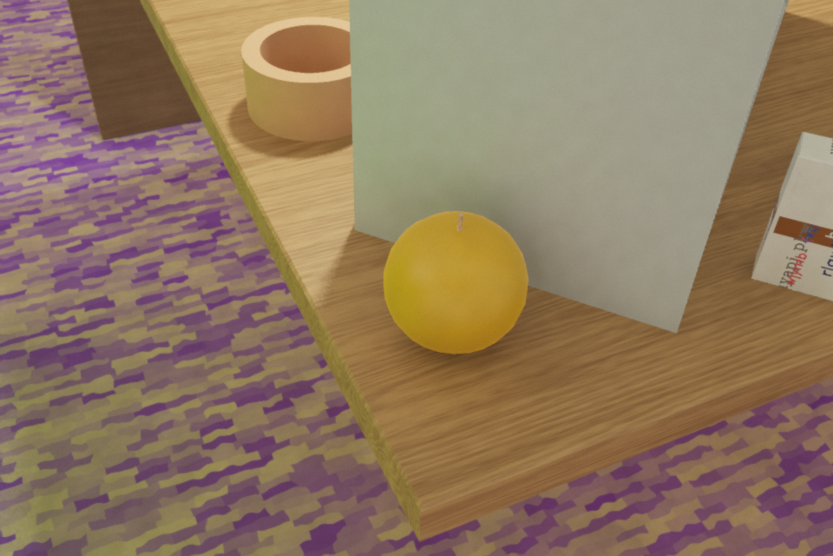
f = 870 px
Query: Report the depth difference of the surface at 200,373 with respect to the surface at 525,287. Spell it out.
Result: Ninety-six centimetres.
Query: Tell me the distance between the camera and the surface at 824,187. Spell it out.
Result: Forty-eight centimetres.
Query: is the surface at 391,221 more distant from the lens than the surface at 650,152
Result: Yes.
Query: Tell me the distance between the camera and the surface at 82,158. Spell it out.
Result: One hundred eighty-six centimetres.
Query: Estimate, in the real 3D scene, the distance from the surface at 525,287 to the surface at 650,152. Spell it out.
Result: Nine centimetres.
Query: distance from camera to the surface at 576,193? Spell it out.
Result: Forty-seven centimetres.
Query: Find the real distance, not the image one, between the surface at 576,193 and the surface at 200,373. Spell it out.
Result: One hundred six centimetres.
